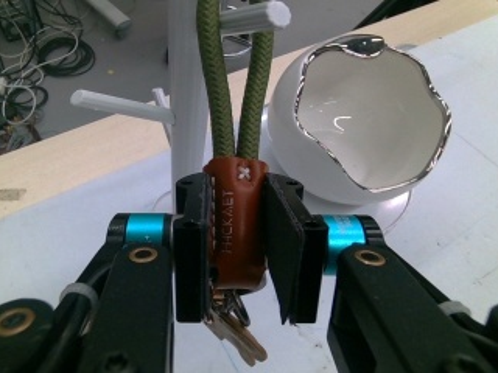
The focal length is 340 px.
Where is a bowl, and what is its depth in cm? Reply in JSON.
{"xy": [360, 114], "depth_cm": 30.8}
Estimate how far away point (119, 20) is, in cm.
137.7
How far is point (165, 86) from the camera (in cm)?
129.2
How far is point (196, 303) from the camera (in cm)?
8.1
